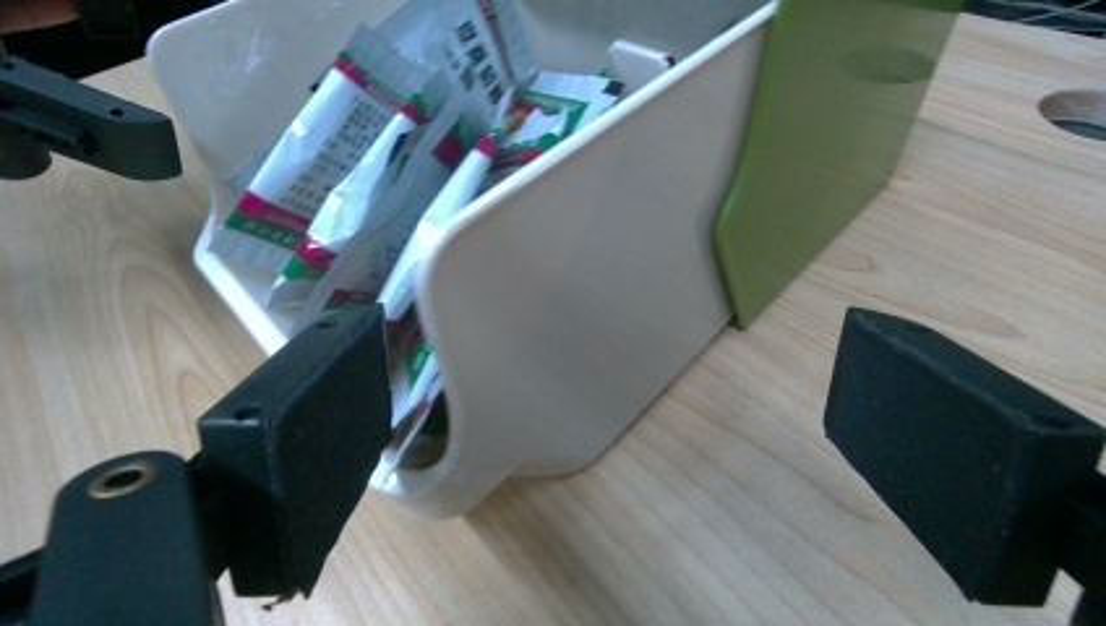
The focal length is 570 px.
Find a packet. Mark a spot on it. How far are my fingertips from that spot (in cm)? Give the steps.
Where the fingertips would meet: pixel (597, 345), depth ≈ 11.2 cm
Packet: pixel (356, 103), depth ≈ 16.9 cm
Ahead = object depth - fingertip depth = 16.9 - 11.2 = 5.7 cm
Right of the fingertips ≈ -6.8 cm
Down from the fingertips ≈ -6.9 cm
Distance = √(ahead² + right² + down²) = √(5.7² + (-6.8)² + (-6.9)²) = 11.2 cm
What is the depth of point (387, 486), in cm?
11.8
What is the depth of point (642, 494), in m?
0.169
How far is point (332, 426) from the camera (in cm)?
7.4
